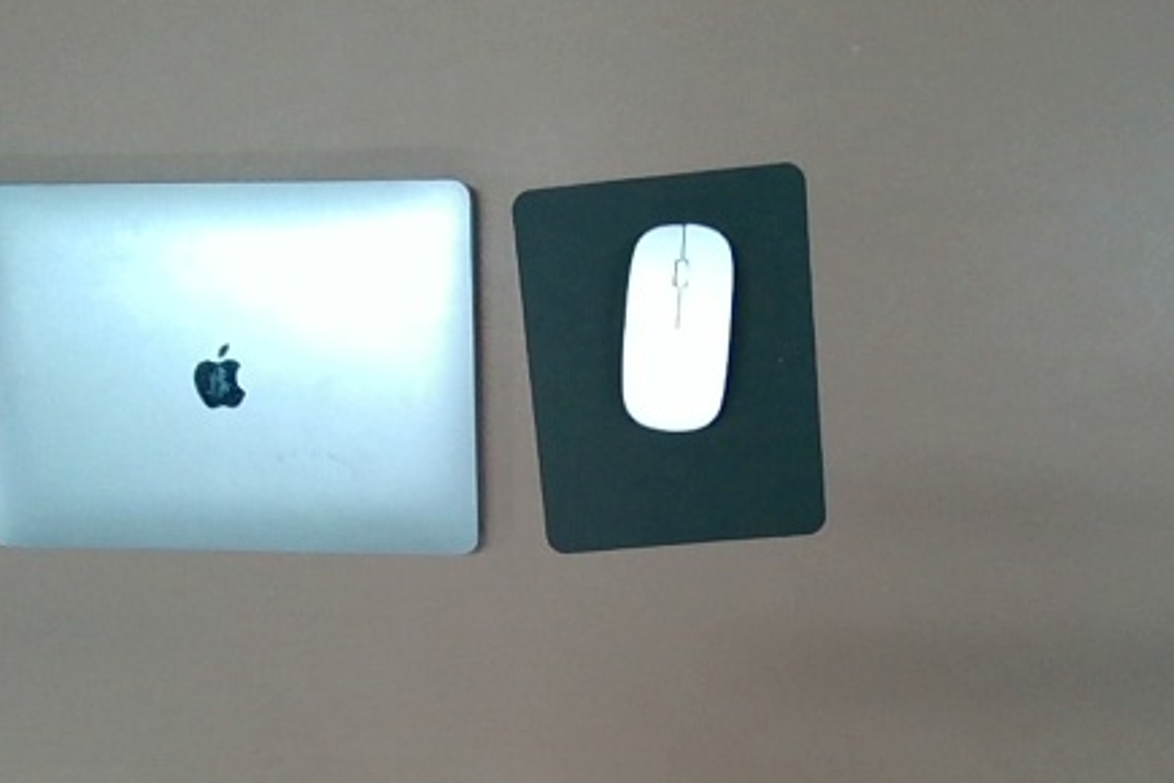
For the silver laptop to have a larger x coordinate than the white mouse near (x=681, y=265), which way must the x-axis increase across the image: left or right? left
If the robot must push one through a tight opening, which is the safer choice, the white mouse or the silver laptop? the white mouse
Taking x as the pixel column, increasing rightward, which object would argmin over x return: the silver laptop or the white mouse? the silver laptop
